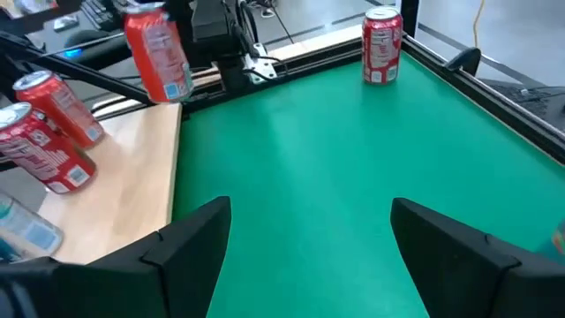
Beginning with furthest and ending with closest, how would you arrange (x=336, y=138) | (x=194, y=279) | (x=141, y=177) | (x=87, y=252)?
(x=336, y=138) > (x=141, y=177) > (x=87, y=252) > (x=194, y=279)

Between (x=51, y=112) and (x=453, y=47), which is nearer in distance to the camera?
(x=51, y=112)

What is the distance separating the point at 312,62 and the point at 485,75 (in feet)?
6.06

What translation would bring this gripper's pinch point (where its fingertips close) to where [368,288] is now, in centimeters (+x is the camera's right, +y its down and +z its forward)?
(7.5, 11.4, 18.7)

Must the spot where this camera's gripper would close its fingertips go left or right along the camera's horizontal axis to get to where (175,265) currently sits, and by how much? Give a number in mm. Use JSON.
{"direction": "left", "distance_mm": 36}

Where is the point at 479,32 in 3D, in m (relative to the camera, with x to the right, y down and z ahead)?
(1.597, -1.055, 2.334)

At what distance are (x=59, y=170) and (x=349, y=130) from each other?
0.42 meters

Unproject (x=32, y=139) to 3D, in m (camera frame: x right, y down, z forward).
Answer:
(-0.308, -0.026, 0.344)

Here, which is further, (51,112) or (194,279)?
(51,112)

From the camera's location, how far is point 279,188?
0.41 m

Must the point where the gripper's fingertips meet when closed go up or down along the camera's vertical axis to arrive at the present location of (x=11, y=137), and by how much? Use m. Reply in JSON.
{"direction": "up", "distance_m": 0.045}

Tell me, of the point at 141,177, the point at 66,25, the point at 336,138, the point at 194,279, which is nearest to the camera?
the point at 194,279

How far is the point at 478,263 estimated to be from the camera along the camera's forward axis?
0.06 meters

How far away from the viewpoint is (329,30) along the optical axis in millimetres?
2788

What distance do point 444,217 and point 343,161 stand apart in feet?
1.12

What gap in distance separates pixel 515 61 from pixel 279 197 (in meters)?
2.36

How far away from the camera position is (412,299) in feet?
0.92

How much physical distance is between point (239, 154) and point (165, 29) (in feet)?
0.69

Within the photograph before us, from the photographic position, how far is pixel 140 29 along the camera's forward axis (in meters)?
0.34

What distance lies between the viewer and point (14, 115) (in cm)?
34.4

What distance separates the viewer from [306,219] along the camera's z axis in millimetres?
368

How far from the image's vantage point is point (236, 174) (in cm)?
44.7

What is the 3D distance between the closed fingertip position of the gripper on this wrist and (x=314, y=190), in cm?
29.1

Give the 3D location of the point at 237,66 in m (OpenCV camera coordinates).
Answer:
(-0.097, -0.189, 0.578)

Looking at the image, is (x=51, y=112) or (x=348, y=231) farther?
(x=51, y=112)

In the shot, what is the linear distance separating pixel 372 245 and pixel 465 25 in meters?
2.84

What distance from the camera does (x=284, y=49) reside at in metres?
0.71
